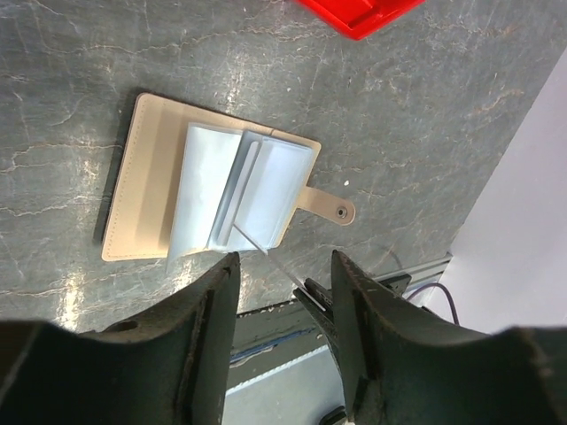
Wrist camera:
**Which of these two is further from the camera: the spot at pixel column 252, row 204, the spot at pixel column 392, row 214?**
The spot at pixel column 392, row 214.

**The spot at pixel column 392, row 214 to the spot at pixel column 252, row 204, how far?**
roughly 261 millimetres

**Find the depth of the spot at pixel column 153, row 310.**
About 84 millimetres from the camera.

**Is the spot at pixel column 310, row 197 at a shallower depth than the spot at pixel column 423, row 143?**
yes

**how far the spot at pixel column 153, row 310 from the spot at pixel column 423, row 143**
About 410 millimetres, straight-line.

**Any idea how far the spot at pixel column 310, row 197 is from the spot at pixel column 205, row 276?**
~216 millimetres

